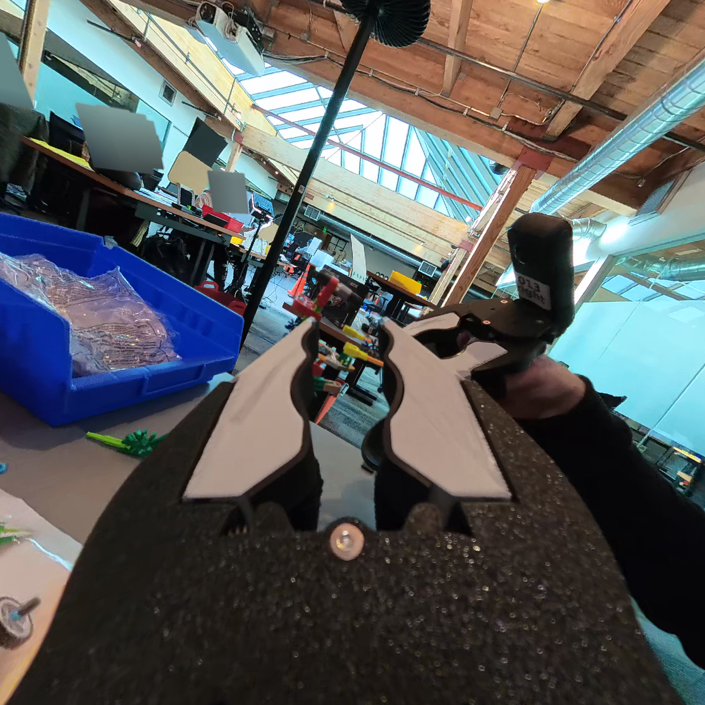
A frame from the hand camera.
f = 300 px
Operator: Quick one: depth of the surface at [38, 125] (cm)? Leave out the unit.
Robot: 260.2
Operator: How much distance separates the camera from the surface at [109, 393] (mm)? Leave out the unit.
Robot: 260
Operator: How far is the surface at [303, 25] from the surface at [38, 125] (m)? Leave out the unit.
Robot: 3.078
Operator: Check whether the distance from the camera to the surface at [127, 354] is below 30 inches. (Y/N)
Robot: Y
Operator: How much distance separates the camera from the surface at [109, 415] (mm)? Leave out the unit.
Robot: 287
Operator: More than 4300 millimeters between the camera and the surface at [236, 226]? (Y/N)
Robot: N
